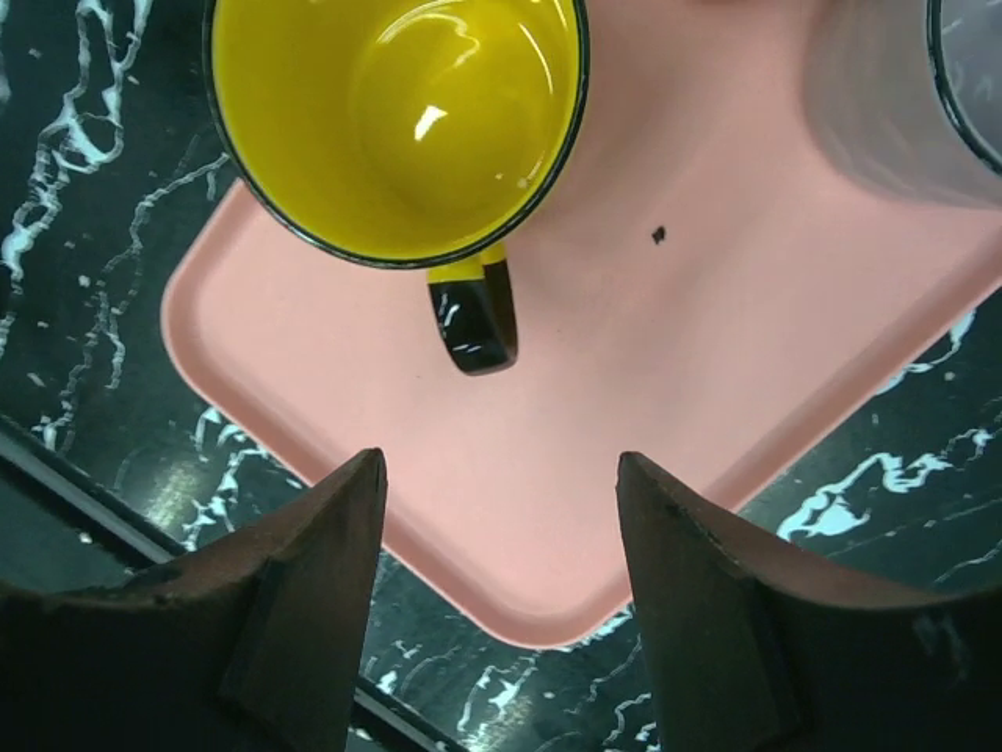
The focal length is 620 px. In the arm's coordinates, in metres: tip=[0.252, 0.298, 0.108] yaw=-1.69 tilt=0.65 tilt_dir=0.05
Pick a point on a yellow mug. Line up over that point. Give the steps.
Yellow mug: pixel (392, 112)
Going straight down, the gripper lands at: (533, 378)
Offset right in the image ≈ -0.048 m
Offset up in the image ≈ 0.095 m
Image right, in the arm's axes = (cos(yaw), sin(yaw)) = (cos(-1.69), sin(-1.69)) = (-0.119, -0.993)
Image up, in the arm's axes = (-sin(yaw), cos(yaw)) = (0.993, -0.119)
Move = offset right * image right + offset up * image up = -0.048 * (-0.119, -0.993) + 0.095 * (0.993, -0.119) = (0.100, 0.036) m
New position = tip + move = (0.252, 0.298) + (0.100, 0.036) = (0.352, 0.334) m
Length of the move = sqrt(0.100^2 + 0.036^2) = 0.106 m
Lined up to begin with (within 0.02 m)? 0.106 >= 0.02, so no
